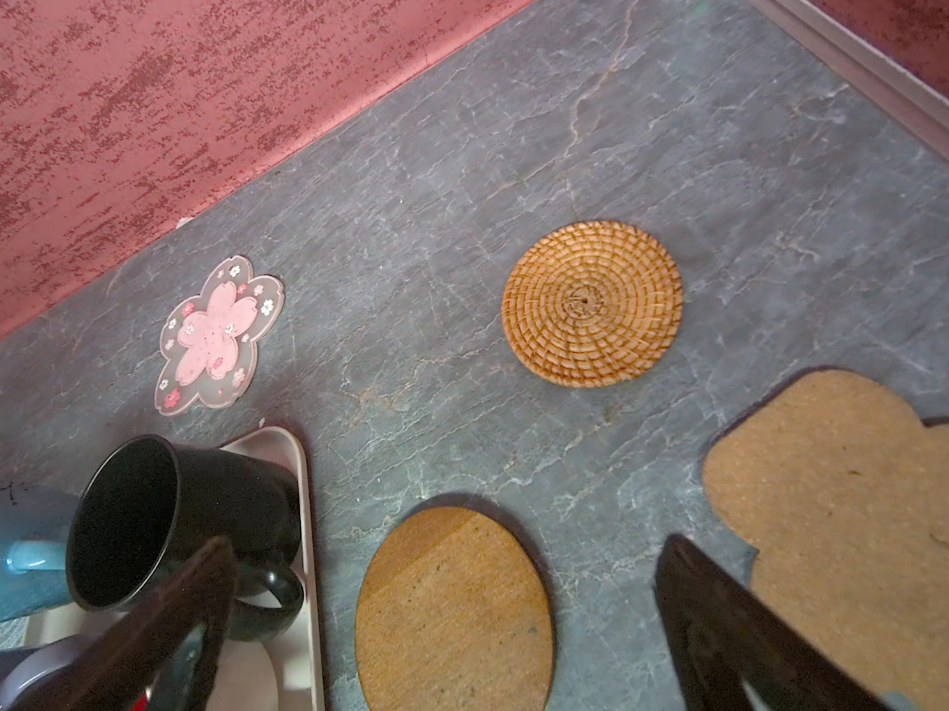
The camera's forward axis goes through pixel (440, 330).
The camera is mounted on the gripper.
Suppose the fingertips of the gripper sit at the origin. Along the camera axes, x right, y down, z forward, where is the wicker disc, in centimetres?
(9.6, -7.2, 17.4)

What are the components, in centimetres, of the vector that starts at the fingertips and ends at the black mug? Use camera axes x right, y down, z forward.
(-18.8, 5.8, 15.8)

